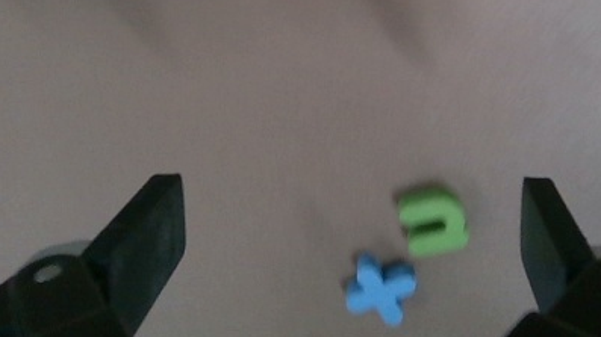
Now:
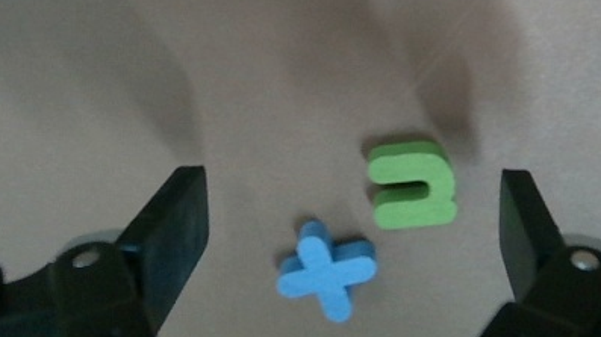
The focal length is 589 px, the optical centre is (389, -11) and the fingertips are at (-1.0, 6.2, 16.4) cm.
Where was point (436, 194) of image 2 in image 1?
[451, 228]
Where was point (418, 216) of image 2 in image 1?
[440, 246]
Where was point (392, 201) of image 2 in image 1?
[420, 236]
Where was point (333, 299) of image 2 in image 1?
[388, 311]
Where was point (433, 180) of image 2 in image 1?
[448, 218]
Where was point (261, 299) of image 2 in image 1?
[335, 316]
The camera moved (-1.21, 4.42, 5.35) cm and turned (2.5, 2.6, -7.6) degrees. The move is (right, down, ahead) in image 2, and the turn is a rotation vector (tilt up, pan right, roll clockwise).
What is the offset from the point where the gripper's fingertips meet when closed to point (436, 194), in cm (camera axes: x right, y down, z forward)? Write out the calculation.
Match in image 1: (451, 228)
Lens distortion: small
Corrected for the turn = (451, 228) rotated by (-2.5, -2.6, 7.6) degrees = (391, 262)
Disparity in y = 262 - 194 = 68 px
Pixels from centre = 262 - (-11) = 273 px
Depth = (focal length * move down - pixels from centre * move ahead) / disparity = (589 * 4.42 - 273 * 5.35) / 68 = (2603.38 - 1460.55) / 68 = 1142.83 / 68 = 16.8 cm
Right of the camera = (x - centre x) * depth / focal length = (436 - 389) * 16.8 / 589 = 1.3 cm
Down from the camera = (y - centre y) * depth / focal length = (194 - (-11)) * 16.8 / 589 = 5.8 cm
Offset = (right, down, depth) - fingertips = (1.3, 5.8, 16.8) - (-1.0, 6.2, 16.4) = (2.3, -0.4, 0.4) cm
Is that point where the fingertips would close? maybe
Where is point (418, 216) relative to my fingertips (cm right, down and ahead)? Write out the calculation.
Match in image 1: (440, 246)
Lens distortion: small
Corrected for the turn = (440, 246) rotated by (-2.5, -2.6, 7.6) degrees = (377, 280)
Disparity in y = 280 - 216 = 64 px
Pixels from centre = 280 - (-11) = 291 px
Depth = (focal length * move down - pixels from centre * move ahead) / disparity = (589 * 4.42 - 291 * 5.35) / 64 = (2603.38 - 1556.85) / 64 = 1046.53 / 64 = 16.4 cm
Right of the camera = (x - centre x) * depth / focal length = (418 - 389) * 16.4 / 589 = 0.8 cm
Down from the camera = (y - centre y) * depth / focal length = (216 - (-11)) * 16.4 / 589 = 6.3 cm
Offset = (right, down, depth) - fingertips = (0.8, 6.3, 16.4) - (-1.0, 6.2, 16.4) = (1.8, 0.1, 0.0) cm
Is that point where the fingertips would close? yes
